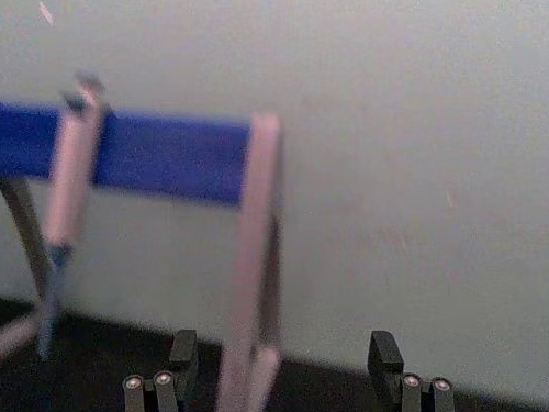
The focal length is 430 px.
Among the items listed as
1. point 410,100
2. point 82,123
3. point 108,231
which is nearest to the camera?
point 82,123

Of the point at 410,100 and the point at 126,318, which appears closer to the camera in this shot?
the point at 410,100

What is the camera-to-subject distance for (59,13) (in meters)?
0.469

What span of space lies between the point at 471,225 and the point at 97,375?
0.406 metres

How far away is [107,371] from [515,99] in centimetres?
48.1

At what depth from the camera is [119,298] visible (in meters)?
0.536

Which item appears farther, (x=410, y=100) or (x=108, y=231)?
(x=108, y=231)

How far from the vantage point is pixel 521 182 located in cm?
41.2

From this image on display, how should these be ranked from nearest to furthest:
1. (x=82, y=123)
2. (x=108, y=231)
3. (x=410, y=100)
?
(x=82, y=123)
(x=410, y=100)
(x=108, y=231)

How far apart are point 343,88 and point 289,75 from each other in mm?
56

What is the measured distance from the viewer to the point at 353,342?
0.480 m

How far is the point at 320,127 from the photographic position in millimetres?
440

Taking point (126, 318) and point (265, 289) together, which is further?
point (126, 318)

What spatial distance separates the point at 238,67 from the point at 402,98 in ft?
0.546

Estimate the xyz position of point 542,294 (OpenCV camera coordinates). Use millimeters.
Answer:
(264, 88, 429)

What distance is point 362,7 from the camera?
409 millimetres

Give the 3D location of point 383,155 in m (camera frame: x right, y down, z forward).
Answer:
(0.108, -0.050, 0.433)

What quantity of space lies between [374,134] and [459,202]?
0.106 m

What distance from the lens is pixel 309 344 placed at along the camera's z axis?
492 mm

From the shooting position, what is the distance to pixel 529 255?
1.390 feet

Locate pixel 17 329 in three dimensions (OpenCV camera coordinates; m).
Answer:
(-0.294, 0.141, 0.482)

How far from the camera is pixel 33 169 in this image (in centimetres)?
37.8

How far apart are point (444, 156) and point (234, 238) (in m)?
0.235
